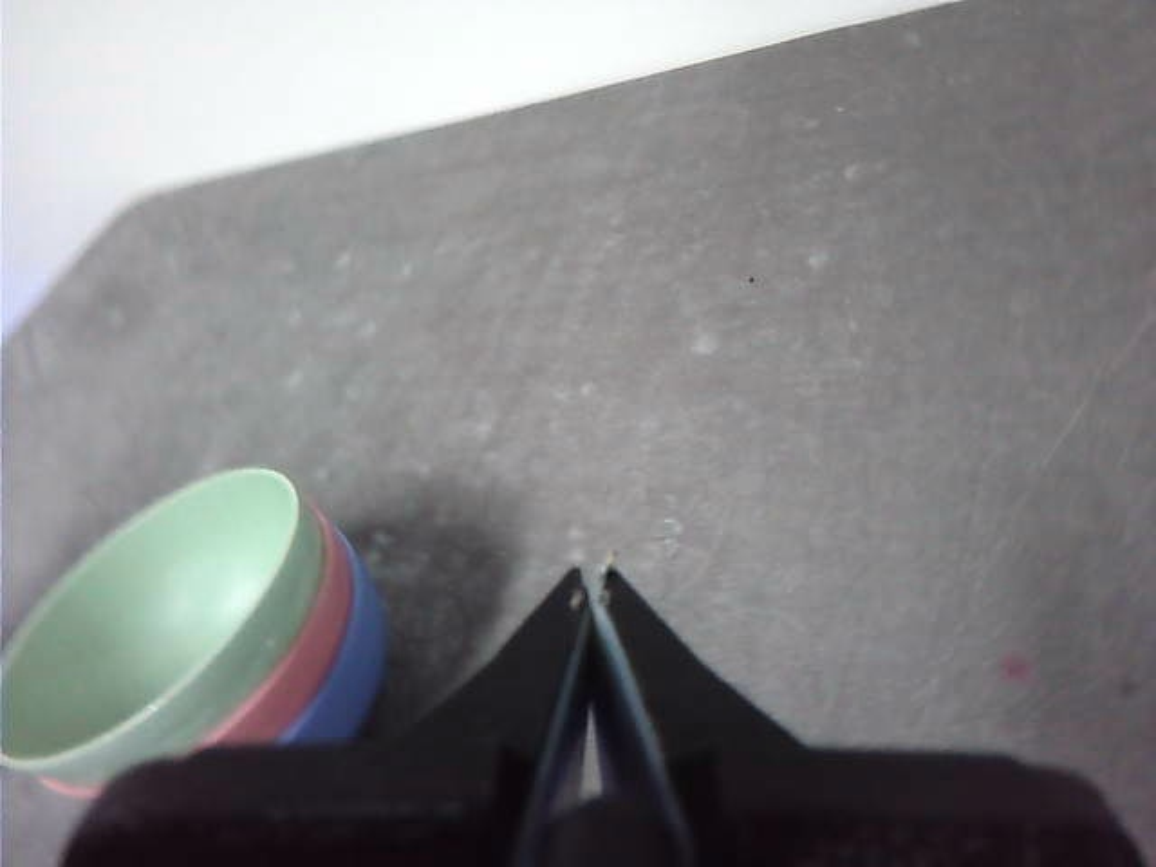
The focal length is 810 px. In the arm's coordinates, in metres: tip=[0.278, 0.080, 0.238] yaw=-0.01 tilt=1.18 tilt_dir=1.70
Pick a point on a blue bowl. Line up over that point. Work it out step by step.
Blue bowl: at (335, 714)
Spot straight below the gripper: below the picture
Offset right in the picture ≈ -0.168 m
Offset up in the picture ≈ 0.084 m
Picture right, in the arm's axes = (cos(yaw), sin(yaw)) = (cos(-0.01), sin(-0.01)) = (1.000, -0.010)
Picture up, in the arm's axes = (-sin(yaw), cos(yaw)) = (0.010, 1.000)
Move = offset right × picture right + offset up × picture up = -0.168 × (1.000, -0.010) + 0.084 × (0.010, 1.000) = (-0.167, 0.086) m
Goal = tip + move = (0.278, 0.080) + (-0.167, 0.086) = (0.111, 0.166) m
Distance to move = √((-0.167)² + 0.086²) = 0.188 m
Already lined up (within 0.02 m)? 0.188 ≥ 0.02, so no
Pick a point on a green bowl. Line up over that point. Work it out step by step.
Green bowl: at (183, 609)
Spot straight below the gripper: below the picture
Offset right in the picture ≈ -0.273 m
Offset up in the picture ≈ 0.155 m
Picture right, in the arm's axes = (cos(yaw), sin(yaw)) = (cos(-0.01), sin(-0.01)) = (1.000, -0.010)
Picture up, in the arm's axes = (-sin(yaw), cos(yaw)) = (0.010, 1.000)
Move = offset right × picture right + offset up × picture up = -0.273 × (1.000, -0.010) + 0.155 × (0.010, 1.000) = (-0.271, 0.158) m
Goal = tip + move = (0.278, 0.080) + (-0.271, 0.158) = (0.007, 0.238) m
Distance to move = √((-0.271)² + 0.158²) = 0.314 m
Already lined up (within 0.02 m)? 0.314 ≥ 0.02, so no
